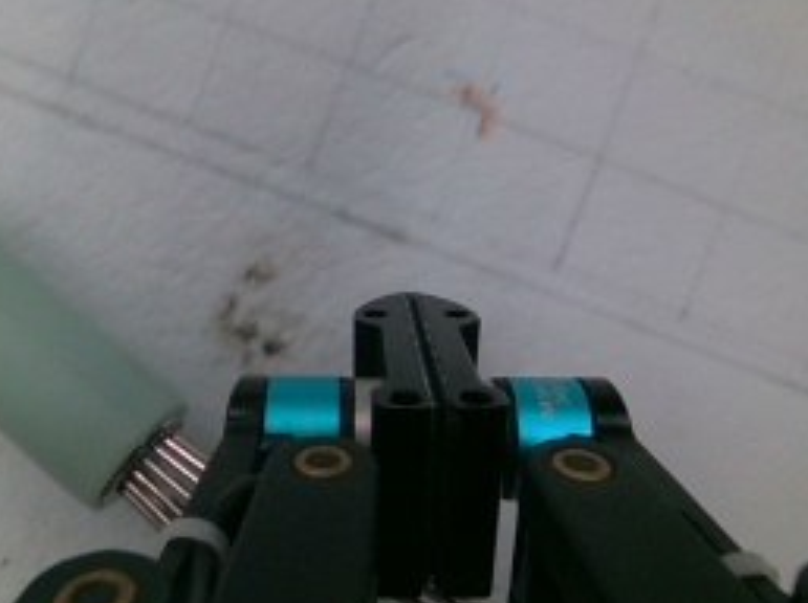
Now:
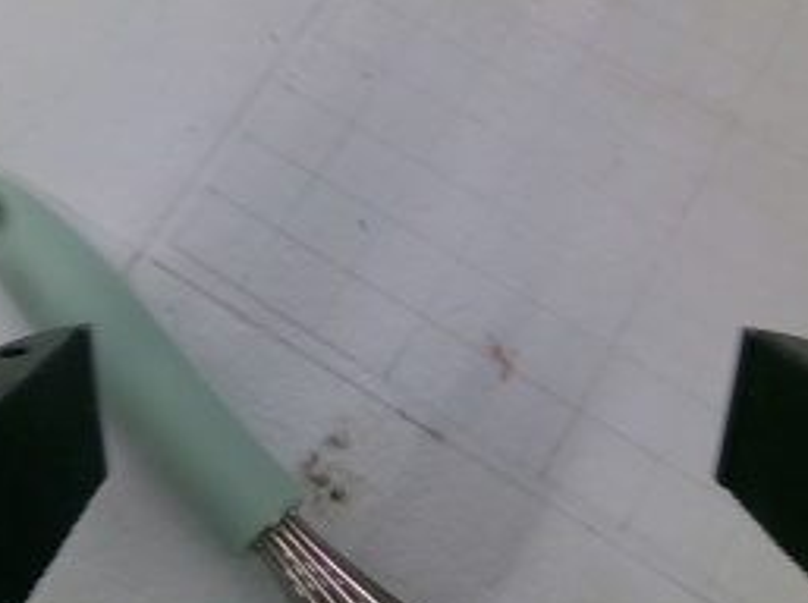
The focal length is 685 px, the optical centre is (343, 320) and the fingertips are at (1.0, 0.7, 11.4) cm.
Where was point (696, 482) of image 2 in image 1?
[783, 229]
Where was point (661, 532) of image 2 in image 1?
[737, 310]
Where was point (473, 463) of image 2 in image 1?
[456, 265]
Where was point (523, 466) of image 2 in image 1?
[529, 256]
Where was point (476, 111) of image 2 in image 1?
out of view
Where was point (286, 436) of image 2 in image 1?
[185, 280]
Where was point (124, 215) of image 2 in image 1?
out of view
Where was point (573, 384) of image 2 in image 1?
[587, 122]
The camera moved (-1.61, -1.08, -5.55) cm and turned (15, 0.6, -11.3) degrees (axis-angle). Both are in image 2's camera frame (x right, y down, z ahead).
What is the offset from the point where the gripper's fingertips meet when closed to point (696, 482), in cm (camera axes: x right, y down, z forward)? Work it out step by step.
In image 1: (783, 229)
Lens distortion: small
Corrected for the turn = (783, 229) rotated by (-15, -0.6, 11.3) degrees = (772, 497)
Shift in x = 772 − 696 = 76 px
Pixels from centre = 772 − 343 = 429 px
Depth = (focal length × move right − pixels from centre × move ahead) / shift = (685 × (-1.61) − 429 × (-5.55)) / 76 = (-1102.85 − (-2380.95)) / 76 = 1278.1 / 76 = 16.8 cm
Right of the camera = (x − centre x) × depth / focal length = (696 − 343) × 16.8 / 685 = 8.7 cm
Down from the camera = (y − centre y) × depth / focal length = (482 − 320) × 16.8 / 685 = 4.0 cm
From the fingertips = (right, down, depth) − fingertips = (8.7, 4.0, 16.8) − (1.0, 0.7, 11.4) = (7.7, 3.3, 5.4) cm
Is that point where the fingertips would close? no
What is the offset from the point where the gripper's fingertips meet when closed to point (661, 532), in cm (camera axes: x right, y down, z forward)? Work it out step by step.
In image 1: (737, 310)
Lens distortion: small
Corrected for the turn = (737, 310) rotated by (-15, -0.6, 11.3) degrees = (722, 573)
Shift in x = 722 − 661 = 61 px
Pixels from centre = 722 − 343 = 379 px
Depth = (focal length × move right − pixels from centre × move ahead) / shift = (685 × (-1.61) − 379 × (-5.55)) / 61 = (-1102.85 − (-2103.45)) / 61 = 1000.6 / 61 = 16.4 cm
Right of the camera = (x − centre x) × depth / focal length = (661 − 343) × 16.4 / 685 = 7.6 cm
Down from the camera = (y − centre y) × depth / focal length = (532 − 320) × 16.4 / 685 = 5.1 cm
From the fingertips = (right, down, depth) − fingertips = (7.6, 5.1, 16.4) − (1.0, 0.7, 11.4) = (6.6, 4.4, 5.0) cm
Is that point where the fingertips would close? no
